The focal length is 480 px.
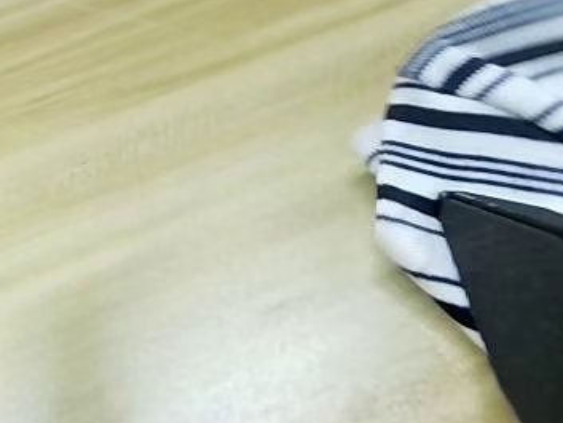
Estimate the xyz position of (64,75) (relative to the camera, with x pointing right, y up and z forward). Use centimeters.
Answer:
(-7.8, 4.9, 16.3)

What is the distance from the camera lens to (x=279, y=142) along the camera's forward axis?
0.142m

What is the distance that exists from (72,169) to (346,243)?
0.282 feet

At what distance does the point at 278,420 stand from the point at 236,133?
79mm

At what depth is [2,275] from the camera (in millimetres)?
128

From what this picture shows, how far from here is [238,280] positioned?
0.123m

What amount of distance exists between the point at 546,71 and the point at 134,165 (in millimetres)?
118

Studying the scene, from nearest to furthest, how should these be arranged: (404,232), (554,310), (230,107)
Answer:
(554,310) < (404,232) < (230,107)

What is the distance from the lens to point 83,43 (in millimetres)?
170

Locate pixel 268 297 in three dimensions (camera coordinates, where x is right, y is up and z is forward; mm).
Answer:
(-3, -21, 120)

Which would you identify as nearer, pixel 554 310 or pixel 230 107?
pixel 554 310

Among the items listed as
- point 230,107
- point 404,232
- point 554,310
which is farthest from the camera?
point 230,107

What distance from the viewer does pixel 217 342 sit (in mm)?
116

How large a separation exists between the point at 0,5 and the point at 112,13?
53 millimetres

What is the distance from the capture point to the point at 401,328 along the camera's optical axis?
0.378 ft

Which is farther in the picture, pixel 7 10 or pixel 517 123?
pixel 7 10

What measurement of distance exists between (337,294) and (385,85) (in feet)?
0.221

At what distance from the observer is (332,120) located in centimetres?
14.5

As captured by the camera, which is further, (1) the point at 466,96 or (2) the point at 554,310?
(1) the point at 466,96

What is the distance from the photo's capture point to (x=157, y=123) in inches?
5.89

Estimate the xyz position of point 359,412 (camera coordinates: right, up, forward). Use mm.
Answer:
(16, -42, 107)

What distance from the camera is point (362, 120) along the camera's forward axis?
143 mm

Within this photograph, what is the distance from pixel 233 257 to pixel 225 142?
37 mm
